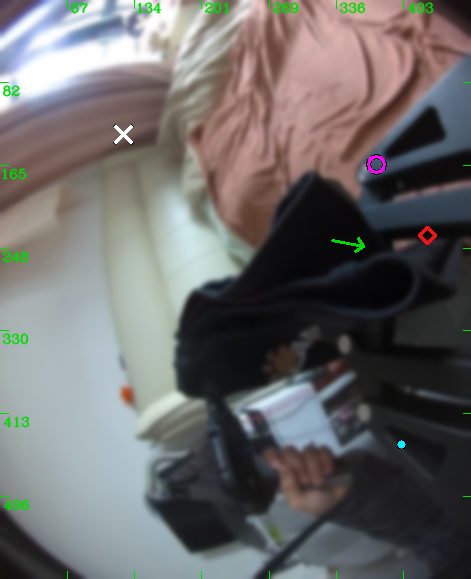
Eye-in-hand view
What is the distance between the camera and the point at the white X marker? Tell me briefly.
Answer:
Maybe 115.7 centimetres.
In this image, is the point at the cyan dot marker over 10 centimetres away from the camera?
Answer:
no
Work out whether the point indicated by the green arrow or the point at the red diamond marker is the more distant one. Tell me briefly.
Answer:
That's the point indicated by the green arrow.
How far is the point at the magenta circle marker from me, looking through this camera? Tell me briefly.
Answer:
That's 5.9 centimetres.
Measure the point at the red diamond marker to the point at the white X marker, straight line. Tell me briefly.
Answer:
About 169.2 centimetres apart.
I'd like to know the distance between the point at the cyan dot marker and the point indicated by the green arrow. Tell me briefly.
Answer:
approx 7.1 centimetres
